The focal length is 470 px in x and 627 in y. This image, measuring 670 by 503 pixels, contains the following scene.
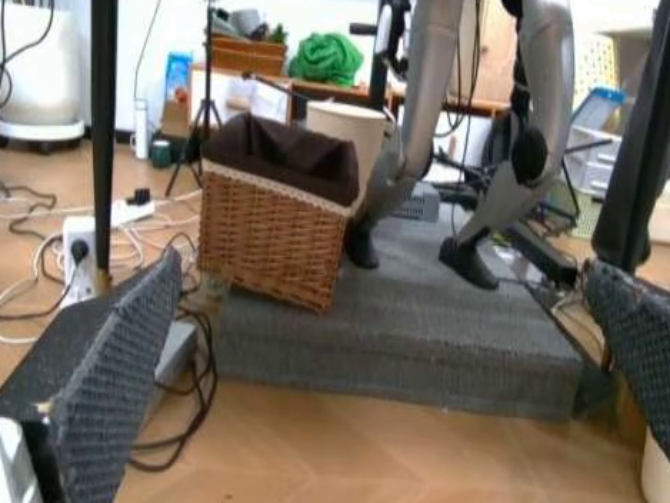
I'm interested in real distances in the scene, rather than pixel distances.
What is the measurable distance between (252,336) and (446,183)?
1.506 metres

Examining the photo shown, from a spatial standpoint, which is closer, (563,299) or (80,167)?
(563,299)

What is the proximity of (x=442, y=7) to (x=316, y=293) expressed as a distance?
51.0cm

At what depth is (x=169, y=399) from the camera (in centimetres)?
86.7

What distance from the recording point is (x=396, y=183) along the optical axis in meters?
1.058

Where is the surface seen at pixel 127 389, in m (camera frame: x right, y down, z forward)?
(-0.039, 0.019, 0.086)

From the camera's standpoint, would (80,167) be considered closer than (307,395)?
No

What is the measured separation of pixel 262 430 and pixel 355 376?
21.3cm

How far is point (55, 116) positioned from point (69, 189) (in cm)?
53.1

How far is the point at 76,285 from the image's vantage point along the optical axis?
3.484ft

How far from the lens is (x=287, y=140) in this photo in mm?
1266

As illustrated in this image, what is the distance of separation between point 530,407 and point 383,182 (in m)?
0.488

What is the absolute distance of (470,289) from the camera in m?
1.181

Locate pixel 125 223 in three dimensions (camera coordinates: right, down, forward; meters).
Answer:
(-0.708, -0.071, 1.550)

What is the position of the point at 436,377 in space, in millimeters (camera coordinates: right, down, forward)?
(210, 195, 953)

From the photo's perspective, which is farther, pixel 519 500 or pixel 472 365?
pixel 472 365

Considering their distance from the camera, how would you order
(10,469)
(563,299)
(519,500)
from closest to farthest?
(10,469), (519,500), (563,299)

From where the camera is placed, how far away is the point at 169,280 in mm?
109

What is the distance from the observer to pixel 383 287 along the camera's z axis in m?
1.120

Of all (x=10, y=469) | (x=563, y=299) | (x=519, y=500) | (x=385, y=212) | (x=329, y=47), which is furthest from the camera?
(x=329, y=47)

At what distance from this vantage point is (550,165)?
1036 mm

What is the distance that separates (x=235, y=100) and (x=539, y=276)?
4.839 feet

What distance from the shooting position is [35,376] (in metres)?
0.071
